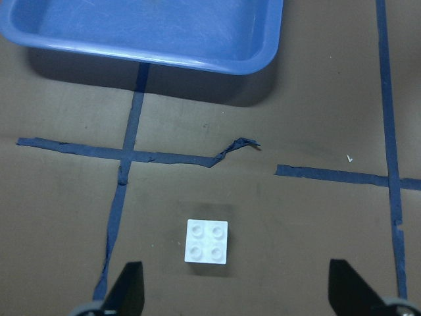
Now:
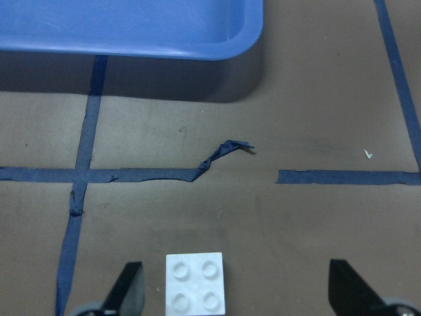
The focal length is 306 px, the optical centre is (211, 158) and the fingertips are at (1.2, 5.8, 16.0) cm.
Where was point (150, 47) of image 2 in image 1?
[186, 59]
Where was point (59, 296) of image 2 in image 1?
[108, 241]
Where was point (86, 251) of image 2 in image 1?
[129, 211]
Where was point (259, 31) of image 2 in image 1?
[274, 53]
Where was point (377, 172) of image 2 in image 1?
[354, 173]
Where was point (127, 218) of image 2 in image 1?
[160, 190]
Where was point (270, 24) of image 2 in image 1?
[285, 42]
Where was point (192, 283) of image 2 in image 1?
[204, 240]
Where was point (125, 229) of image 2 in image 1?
[158, 198]
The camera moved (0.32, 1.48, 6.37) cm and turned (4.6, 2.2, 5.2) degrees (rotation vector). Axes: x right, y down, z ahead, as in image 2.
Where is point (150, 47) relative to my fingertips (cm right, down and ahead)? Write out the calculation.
Same point in image 1: (186, 59)
Lens distortion: small
Corrected for the turn = (186, 59) rotated by (-4.6, -2.2, -5.2) degrees = (167, 88)
Disparity in y = 88 - 47 = 41 px
Pixels from centre = 88 - 158 = -70 px
Depth = (focal length × move down - pixels from centre × move ahead) / disparity = (306 × 1.48 - (-70) × 6.37) / 41 = (452.88 - (-445.9)) / 41 = 898.78 / 41 = 21.9 cm
Right of the camera = (x - centre x) × depth / focal length = (150 - 211) × 21.9 / 306 = -4.4 cm
Down from the camera = (y - centre y) × depth / focal length = (47 - 158) × 21.9 / 306 = -7.9 cm
Offset = (right, down, depth) - fingertips = (-4.4, -7.9, 21.9) - (1.2, 5.8, 16.0) = (-5.6, -13.7, 5.9) cm
Between the fingers? no
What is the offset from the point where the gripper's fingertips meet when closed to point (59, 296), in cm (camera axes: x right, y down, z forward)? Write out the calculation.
Same point in image 1: (108, 241)
Lens distortion: small
Corrected for the turn = (108, 241) rotated by (-4.6, -2.2, -5.2) degrees = (101, 279)
Disparity in x = 101 - 59 = 42 px
Pixels from centre = 101 - 211 = -110 px
Depth = (focal length × move right - pixels from centre × move ahead) / disparity = (306 × 0.32 - (-110) × 6.37) / 42 = (97.92 - (-700.7)) / 42 = 798.62 / 42 = 19.0 cm
Right of the camera = (x - centre x) × depth / focal length = (59 - 211) × 19.0 / 306 = -9.4 cm
Down from the camera = (y - centre y) × depth / focal length = (296 - 158) × 19.0 / 306 = 8.6 cm
Offset = (right, down, depth) - fingertips = (-9.4, 8.6, 19.0) - (1.2, 5.8, 16.0) = (-10.6, 2.8, 3.0) cm
Between the fingers? no
